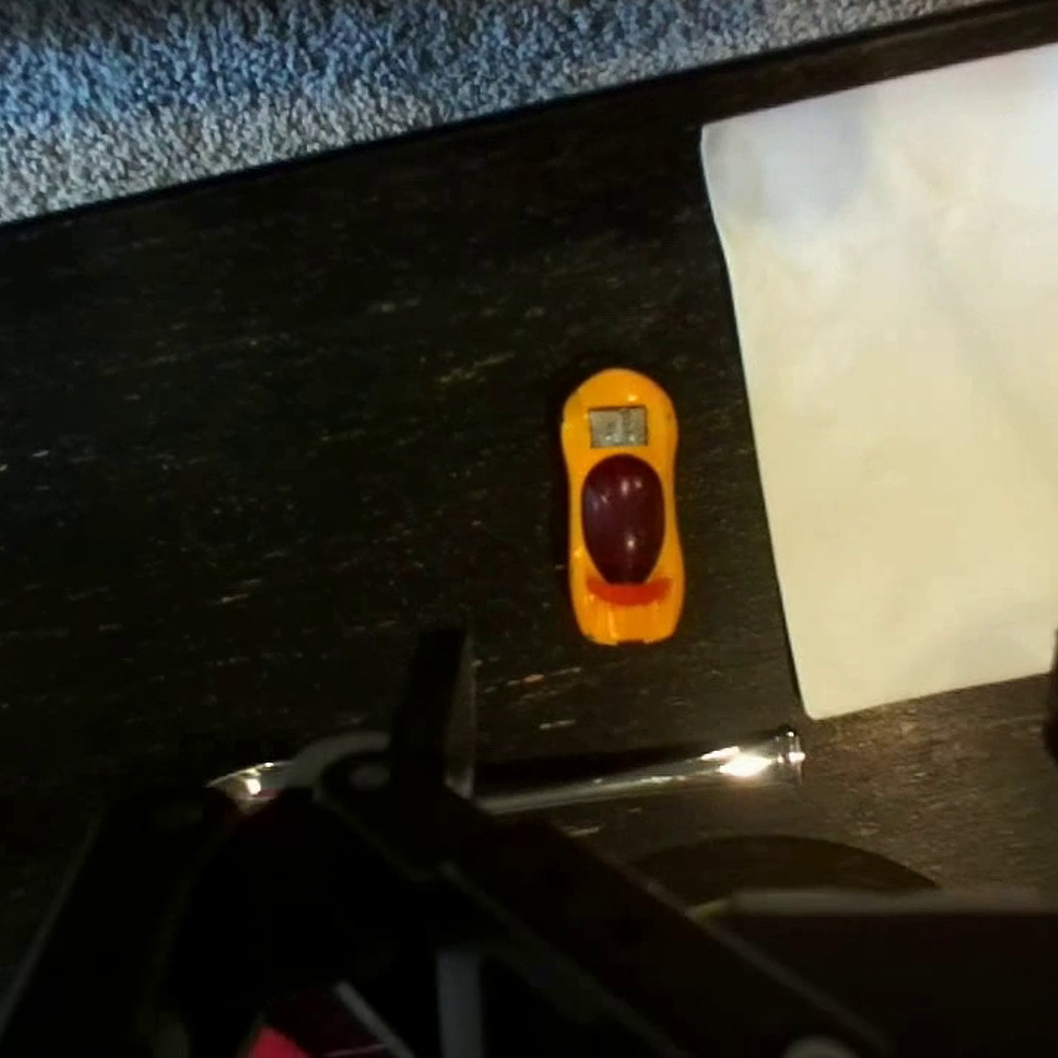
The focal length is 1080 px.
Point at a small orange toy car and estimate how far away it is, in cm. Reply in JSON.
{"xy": [617, 413], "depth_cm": 27.6}
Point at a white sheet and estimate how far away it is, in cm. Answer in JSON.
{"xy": [1048, 232], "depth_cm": 27.7}
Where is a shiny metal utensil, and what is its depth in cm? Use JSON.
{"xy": [761, 761], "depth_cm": 31.8}
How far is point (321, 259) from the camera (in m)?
0.28
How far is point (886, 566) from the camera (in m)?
0.30
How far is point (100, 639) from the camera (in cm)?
30.9
